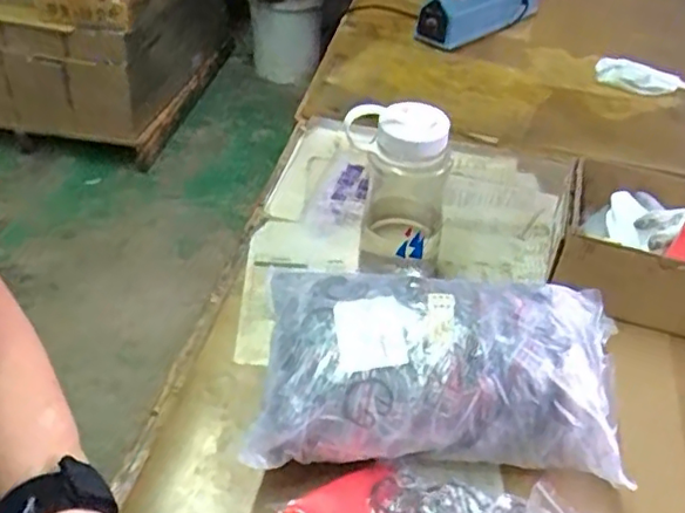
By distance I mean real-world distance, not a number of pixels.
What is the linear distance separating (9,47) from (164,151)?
1.774 feet

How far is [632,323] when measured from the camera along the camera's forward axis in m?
0.70

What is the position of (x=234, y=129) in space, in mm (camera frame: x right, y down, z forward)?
(-389, -457, 2435)

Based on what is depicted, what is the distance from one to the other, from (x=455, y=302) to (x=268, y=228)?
308 millimetres

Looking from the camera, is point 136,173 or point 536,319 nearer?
point 536,319

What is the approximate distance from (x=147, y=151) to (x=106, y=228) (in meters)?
0.33

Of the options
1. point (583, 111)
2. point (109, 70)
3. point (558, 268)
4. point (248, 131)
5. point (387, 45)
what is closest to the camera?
point (558, 268)

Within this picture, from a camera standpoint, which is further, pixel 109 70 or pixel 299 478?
pixel 109 70

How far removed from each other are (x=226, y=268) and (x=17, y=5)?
166.2 cm

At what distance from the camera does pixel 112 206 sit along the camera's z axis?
6.990 ft

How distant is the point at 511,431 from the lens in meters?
0.53

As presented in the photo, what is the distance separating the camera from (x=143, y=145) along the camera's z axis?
7.544 ft

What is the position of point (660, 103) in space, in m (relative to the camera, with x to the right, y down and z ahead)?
(0.533, -0.256, 1.110)

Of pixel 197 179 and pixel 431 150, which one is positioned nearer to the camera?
pixel 431 150

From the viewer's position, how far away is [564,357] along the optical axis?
0.53 m

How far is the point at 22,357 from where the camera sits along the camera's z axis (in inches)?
14.47

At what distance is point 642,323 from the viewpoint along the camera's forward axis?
712 mm

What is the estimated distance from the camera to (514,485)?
543 mm

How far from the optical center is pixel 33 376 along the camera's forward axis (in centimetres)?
36.4

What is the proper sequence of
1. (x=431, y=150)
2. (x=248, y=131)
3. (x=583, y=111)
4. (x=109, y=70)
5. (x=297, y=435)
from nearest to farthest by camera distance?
(x=297, y=435)
(x=431, y=150)
(x=583, y=111)
(x=109, y=70)
(x=248, y=131)

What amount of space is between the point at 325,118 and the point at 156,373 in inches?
44.87

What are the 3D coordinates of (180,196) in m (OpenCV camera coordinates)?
(-0.515, -0.192, 2.158)

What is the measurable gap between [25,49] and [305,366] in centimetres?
194.9
